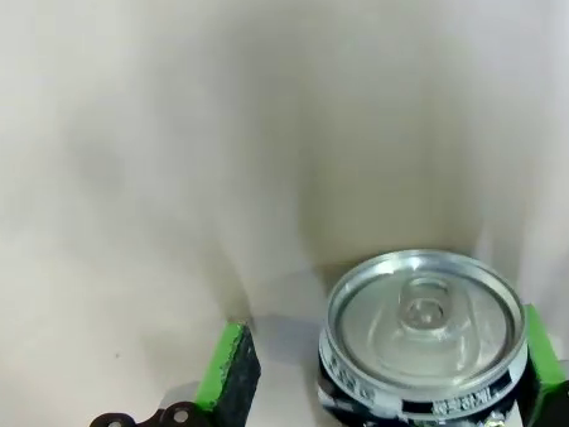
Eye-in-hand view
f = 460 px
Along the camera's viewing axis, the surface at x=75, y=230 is 14.2 cm out.
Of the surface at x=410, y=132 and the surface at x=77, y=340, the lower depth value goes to the surface at x=410, y=132.
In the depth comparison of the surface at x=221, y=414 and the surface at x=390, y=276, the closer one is the surface at x=221, y=414.
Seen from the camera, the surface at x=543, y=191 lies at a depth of 12.5 cm.
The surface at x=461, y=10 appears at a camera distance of 10.2 cm.
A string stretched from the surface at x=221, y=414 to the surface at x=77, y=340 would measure 9.6 cm.
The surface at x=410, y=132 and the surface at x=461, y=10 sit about 3.5 cm from each other.
